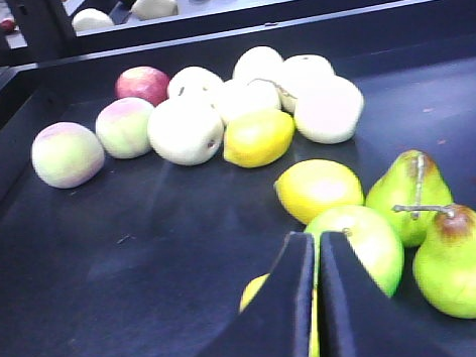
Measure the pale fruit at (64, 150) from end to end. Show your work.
Actual span ≈ 7.7 cm
Edges: (52, 125), (81, 183)
Span in pixels = √((81 - 52)² + (183 - 125)²) = 65 px
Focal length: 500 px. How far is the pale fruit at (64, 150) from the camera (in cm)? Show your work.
Depth = focal length · actual span / span in pixels = 500 · 7.7 / 65 = 59.2 cm
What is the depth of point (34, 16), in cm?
77.6
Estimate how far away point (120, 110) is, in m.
0.629
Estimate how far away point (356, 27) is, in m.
0.796
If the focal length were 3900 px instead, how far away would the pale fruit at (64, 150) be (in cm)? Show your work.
Depth = focal length · actual span / span in pixels = 3900 · 7.7 / 65 = 462.0 cm
